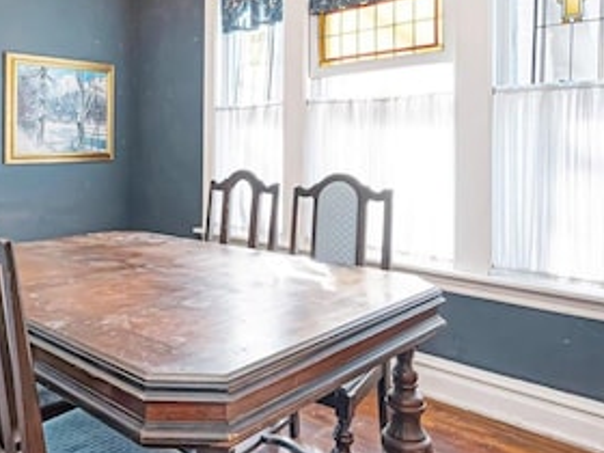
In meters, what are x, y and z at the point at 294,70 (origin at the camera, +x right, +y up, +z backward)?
(-0.06, 0.96, -3.65)

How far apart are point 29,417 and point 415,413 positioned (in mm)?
1276

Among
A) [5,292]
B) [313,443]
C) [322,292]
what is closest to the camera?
[5,292]

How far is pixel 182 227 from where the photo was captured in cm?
428

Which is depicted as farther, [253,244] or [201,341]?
[253,244]

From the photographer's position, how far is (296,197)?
278cm

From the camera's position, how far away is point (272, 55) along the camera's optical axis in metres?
3.80

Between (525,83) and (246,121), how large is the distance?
65.3 inches

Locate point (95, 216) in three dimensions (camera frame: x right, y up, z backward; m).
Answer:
(-1.57, 0.07, -4.33)

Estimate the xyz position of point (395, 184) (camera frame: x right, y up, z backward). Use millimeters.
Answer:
(465, 243, -3409)

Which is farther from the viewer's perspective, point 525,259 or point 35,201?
point 35,201

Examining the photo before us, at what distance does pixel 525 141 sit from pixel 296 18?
146 cm

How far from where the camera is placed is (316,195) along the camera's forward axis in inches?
108

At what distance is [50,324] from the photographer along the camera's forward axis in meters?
1.39

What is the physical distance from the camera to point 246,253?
8.14ft

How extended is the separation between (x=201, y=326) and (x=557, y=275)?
2048mm

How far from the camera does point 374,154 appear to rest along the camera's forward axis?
3446mm

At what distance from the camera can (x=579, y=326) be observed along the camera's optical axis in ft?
9.66

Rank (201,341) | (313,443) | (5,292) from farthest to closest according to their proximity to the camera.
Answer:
1. (313,443)
2. (201,341)
3. (5,292)

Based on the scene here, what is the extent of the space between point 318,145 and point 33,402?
272 centimetres

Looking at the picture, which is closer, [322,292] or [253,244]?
[322,292]

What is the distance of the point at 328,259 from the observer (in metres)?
2.67

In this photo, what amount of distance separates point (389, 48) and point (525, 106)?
0.74m
